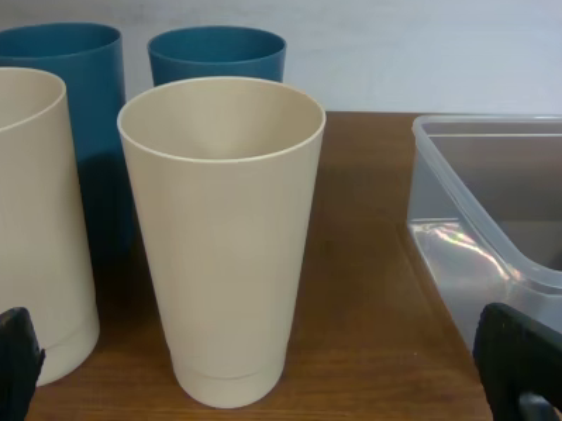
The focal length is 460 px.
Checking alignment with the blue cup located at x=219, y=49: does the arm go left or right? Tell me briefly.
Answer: For the blue cup located at x=219, y=49, it's left.
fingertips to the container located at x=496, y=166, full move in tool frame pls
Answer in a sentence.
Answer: Move the gripper 200 millimetres right, 97 millimetres down and 279 millimetres forward.
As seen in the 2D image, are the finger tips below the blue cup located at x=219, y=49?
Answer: Yes.
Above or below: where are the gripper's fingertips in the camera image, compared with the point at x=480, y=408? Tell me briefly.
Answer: The gripper's fingertips appear above the point at x=480, y=408 in the camera image.
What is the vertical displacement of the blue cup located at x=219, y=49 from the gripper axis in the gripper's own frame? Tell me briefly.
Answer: About 3 millimetres up.
